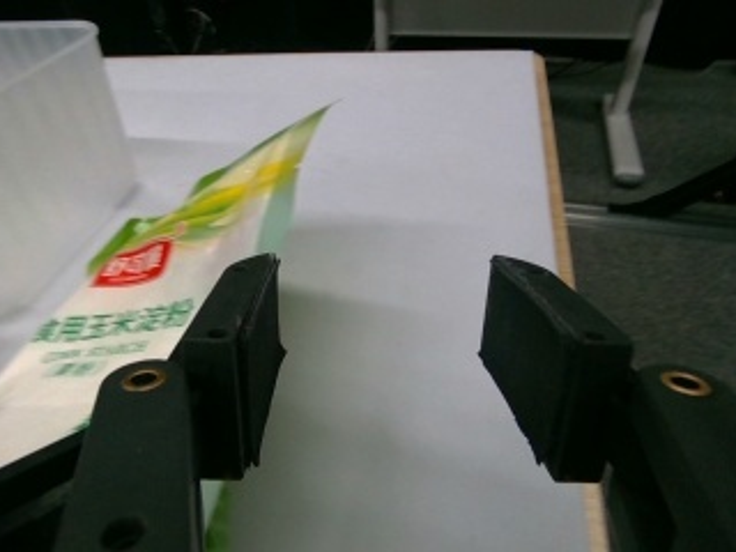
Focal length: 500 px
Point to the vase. This image doesn't seem to have a vase in it.
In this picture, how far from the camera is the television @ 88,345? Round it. I can't find the television in this picture.
Give a pixel on a green pouch, and its distance along the optical axis in inches. 146,300, 7 inches
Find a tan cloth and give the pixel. I can't find the tan cloth in this picture.
